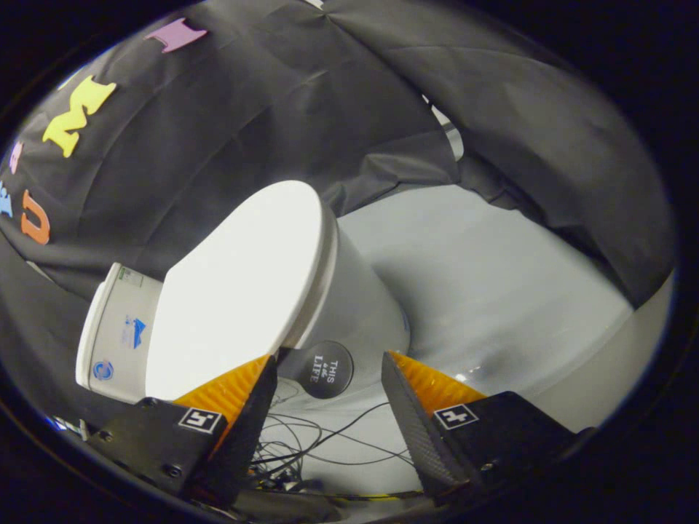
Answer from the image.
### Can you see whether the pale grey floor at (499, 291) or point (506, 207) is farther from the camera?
point (506, 207)

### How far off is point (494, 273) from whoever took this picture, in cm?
~50.1 centimetres

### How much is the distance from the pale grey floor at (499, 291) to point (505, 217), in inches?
~10.6 inches

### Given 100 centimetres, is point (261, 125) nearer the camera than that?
yes

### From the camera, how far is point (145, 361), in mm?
~296 millimetres

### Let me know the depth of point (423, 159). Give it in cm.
~78.4 centimetres

